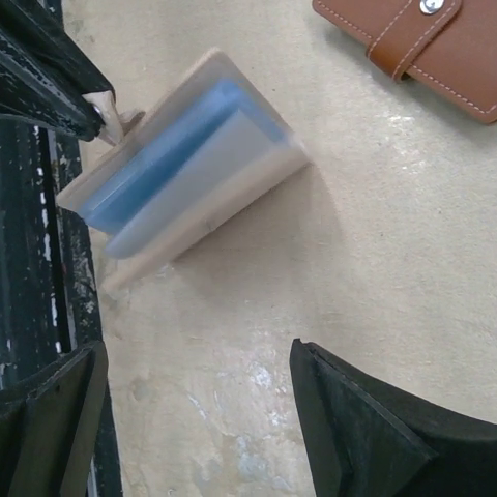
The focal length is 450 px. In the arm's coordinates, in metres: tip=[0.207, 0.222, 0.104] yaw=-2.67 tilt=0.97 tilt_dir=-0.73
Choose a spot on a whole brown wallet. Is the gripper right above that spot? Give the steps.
Whole brown wallet: pixel (478, 47)
Where the gripper would land: (286, 316)
Gap right in the picture ≈ 0.089 m
Gap up in the picture ≈ 0.114 m
Picture right, in the arm's axes = (cos(yaw), sin(yaw)) = (cos(-2.67), sin(-2.67)) = (-0.891, -0.454)
Picture up, in the arm's axes = (-sin(yaw), cos(yaw)) = (0.454, -0.891)
Move = gap right × picture right + gap up × picture up = 0.089 × (-0.891, -0.454) + 0.114 × (0.454, -0.891) = (-0.028, -0.142) m
New position = tip + move = (0.207, 0.222) + (-0.028, -0.142) = (0.179, 0.080) m
Distance to move = √((-0.028)² + (-0.142)²) = 0.145 m
Lined up (within 0.02 m)? 0.145 ≥ 0.02, so no
